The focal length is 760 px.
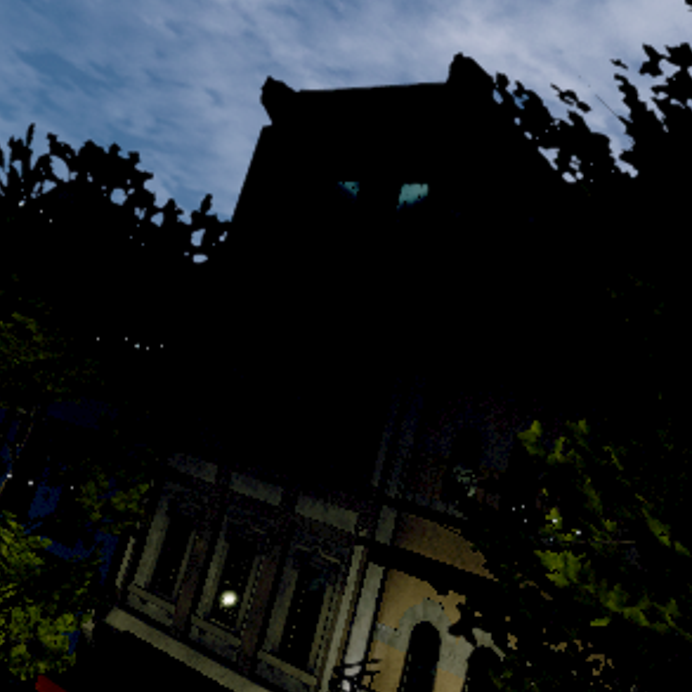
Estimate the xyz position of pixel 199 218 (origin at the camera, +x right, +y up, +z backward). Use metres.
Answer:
(-2.89, 2.71, -15.27)

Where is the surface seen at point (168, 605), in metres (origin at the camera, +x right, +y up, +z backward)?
(-3.02, -4.33, -14.76)

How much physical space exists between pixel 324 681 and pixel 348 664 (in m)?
1.10

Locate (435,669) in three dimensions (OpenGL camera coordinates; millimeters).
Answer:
(1373, -4470, -11860)

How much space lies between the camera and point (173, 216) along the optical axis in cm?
1507

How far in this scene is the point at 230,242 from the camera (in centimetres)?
1604

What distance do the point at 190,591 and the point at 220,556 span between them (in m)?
0.75

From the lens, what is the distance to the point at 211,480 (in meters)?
14.8

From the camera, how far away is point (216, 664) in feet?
44.4

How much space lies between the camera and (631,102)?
641cm

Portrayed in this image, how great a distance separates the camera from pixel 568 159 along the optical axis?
4.58 metres

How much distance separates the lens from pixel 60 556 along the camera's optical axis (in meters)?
16.6

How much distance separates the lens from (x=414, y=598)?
12.1 m

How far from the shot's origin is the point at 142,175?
39.3 ft
